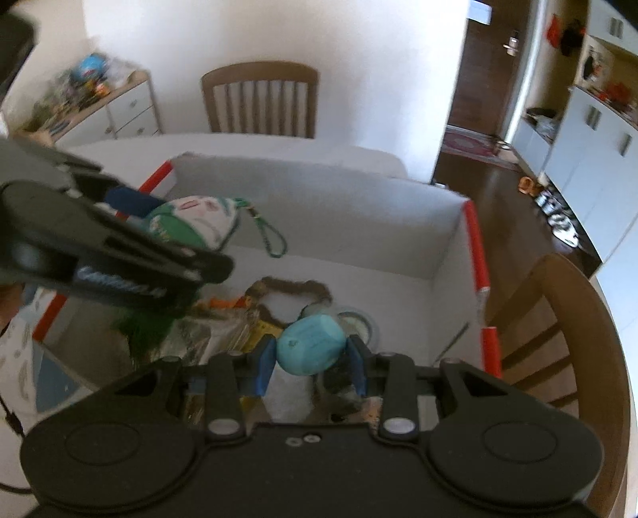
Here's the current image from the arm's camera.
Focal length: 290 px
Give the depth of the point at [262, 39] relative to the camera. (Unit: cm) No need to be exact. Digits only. 87
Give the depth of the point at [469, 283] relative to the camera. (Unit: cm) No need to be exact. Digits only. 19
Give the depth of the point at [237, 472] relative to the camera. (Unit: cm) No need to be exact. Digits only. 4
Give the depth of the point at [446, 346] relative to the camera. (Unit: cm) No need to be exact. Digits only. 21
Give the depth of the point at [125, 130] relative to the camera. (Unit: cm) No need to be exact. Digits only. 95
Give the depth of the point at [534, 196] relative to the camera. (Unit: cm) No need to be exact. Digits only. 179
